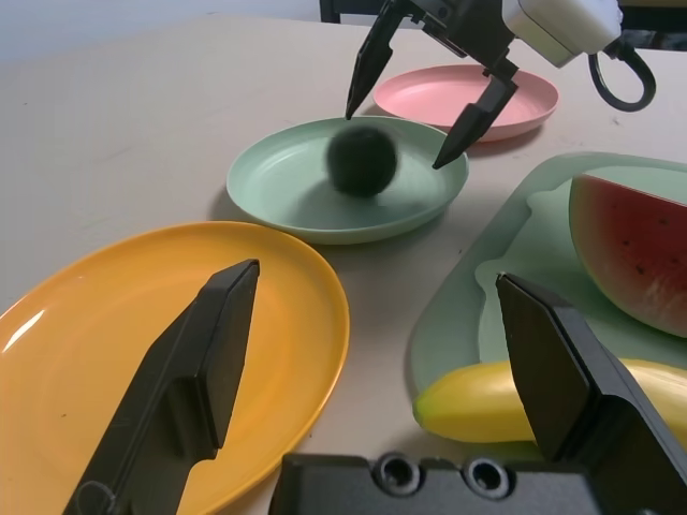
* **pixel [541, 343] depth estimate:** 9.9 centimeters
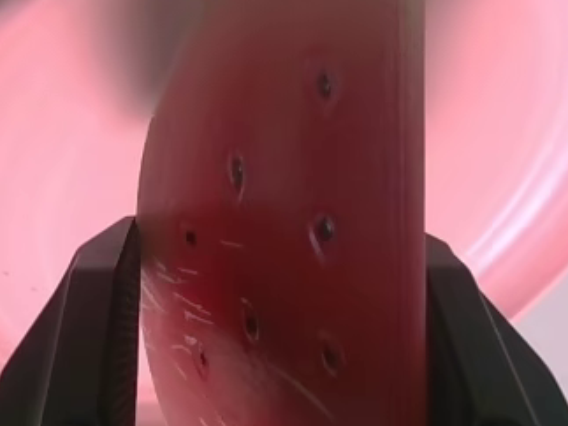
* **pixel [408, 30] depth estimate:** 7.9 centimeters
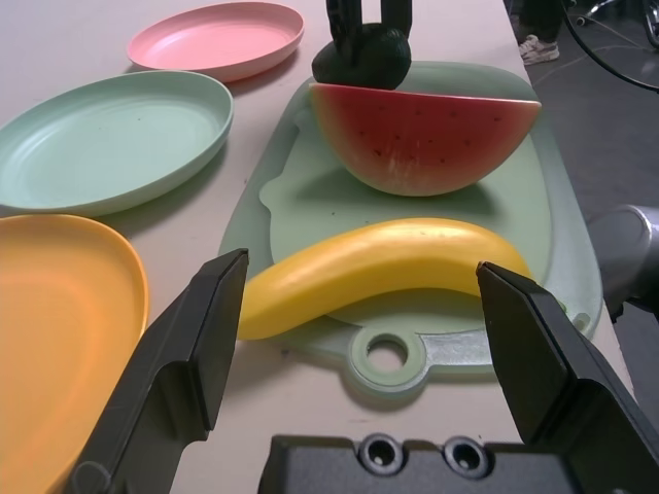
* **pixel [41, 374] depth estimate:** 20.0 centimeters
